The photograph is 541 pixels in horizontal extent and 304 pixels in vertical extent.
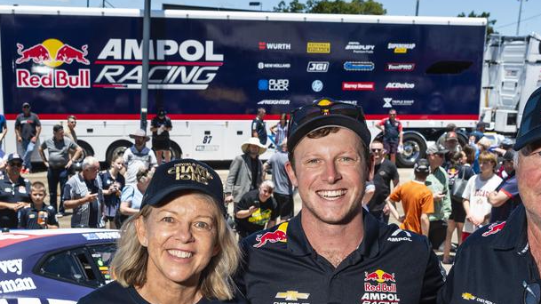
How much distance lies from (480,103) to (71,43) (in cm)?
1088

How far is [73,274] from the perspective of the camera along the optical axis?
4007 mm

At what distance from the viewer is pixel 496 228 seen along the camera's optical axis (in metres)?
2.26

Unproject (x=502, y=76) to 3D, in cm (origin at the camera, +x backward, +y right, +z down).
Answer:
(-2126, 680, -223)

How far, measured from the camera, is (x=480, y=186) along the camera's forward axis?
8.86 m

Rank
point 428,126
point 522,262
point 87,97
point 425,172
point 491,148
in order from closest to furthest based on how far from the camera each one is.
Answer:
point 522,262 < point 425,172 < point 491,148 < point 87,97 < point 428,126

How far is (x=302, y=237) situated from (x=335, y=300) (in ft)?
0.83

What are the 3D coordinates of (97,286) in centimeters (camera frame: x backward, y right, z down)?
(-401, -104, 81)

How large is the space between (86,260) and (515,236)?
277 cm

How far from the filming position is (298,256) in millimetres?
2329

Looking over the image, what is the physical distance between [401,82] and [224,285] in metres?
16.5

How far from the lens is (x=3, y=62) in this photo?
1469cm

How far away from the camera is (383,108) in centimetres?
1832

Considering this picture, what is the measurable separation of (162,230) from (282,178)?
7784mm

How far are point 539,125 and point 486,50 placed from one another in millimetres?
20768

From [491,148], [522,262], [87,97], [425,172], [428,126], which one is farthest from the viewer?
[428,126]

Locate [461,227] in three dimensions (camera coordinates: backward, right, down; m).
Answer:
(-10.56, 2.82, 1.12)

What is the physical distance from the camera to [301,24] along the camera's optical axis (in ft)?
56.0

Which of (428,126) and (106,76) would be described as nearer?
(106,76)

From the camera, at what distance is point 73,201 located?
8.60 m

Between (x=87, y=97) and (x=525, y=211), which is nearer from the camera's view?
(x=525, y=211)

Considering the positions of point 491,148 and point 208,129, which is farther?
point 208,129

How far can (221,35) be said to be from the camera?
16525 millimetres
